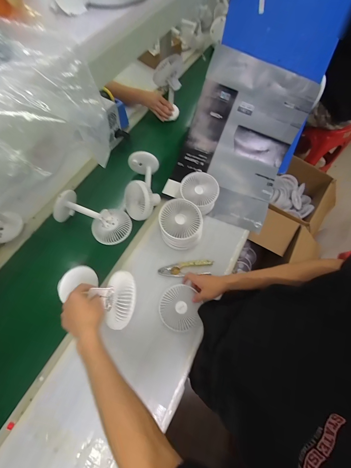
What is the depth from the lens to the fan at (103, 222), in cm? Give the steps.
Edges: (54, 204), (130, 233)
Physical size parallel to the image plane ≈ 27.4 cm
Apparent size = √((130 - 54)² + (233 - 204)²) = 81 px
Focal length ≈ 210 px
Depth = focal length × physical size / apparent size = 210 × 27.4 / 81 = 71.0 cm
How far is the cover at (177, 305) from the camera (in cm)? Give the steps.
Edges: (179, 283), (179, 332)
Physical size parallel to the image plane ≈ 14.1 cm
Apparent size = 332 - 283 = 49 px
Depth = focal length × physical size / apparent size = 210 × 14.1 / 49 = 60.4 cm
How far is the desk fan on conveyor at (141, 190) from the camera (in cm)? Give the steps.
Edges: (142, 151), (141, 220)
Physical size parallel to the image plane ≈ 24.4 cm
Apparent size = √((142 - 141)² + (220 - 151)²) = 69 px
Depth = focal length × physical size / apparent size = 210 × 24.4 / 69 = 74.3 cm
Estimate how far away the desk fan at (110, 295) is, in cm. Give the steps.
Edges: (58, 296), (136, 296)
Physical size parallel to the image plane ≈ 20.2 cm
Apparent size = 136 - 58 = 78 px
Depth = focal length × physical size / apparent size = 210 × 20.2 / 78 = 54.4 cm
